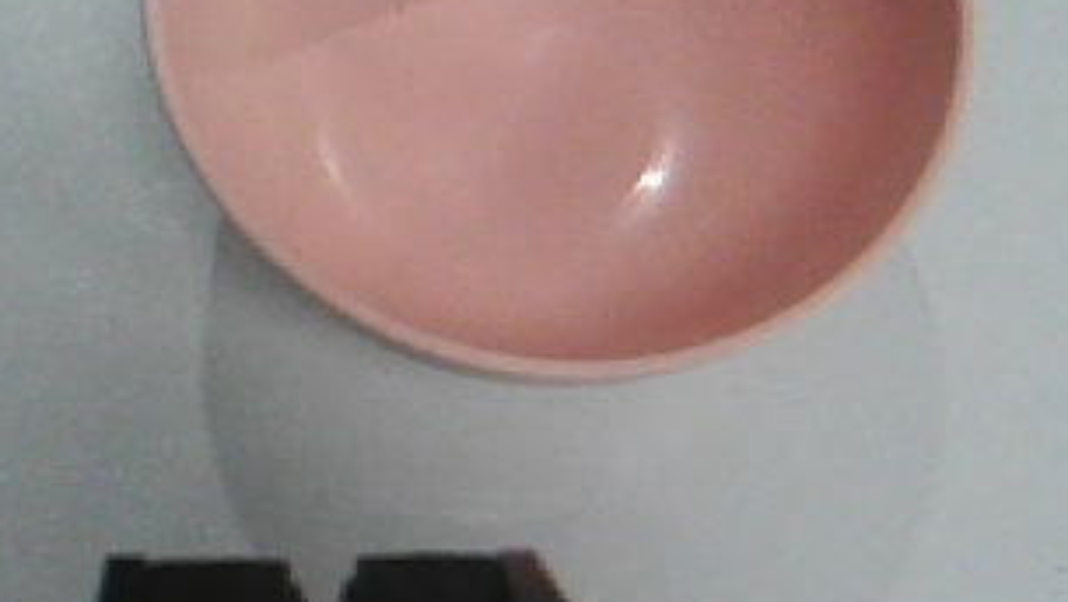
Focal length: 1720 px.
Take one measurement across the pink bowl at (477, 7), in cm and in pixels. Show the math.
Actual span ≈ 13.3 cm
Opposite edges: (148, 7), (964, 7)
Span in pixels = 964 - 148 = 816 px
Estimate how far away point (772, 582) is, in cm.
30.7
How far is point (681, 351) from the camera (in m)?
0.259
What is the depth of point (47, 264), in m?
0.327
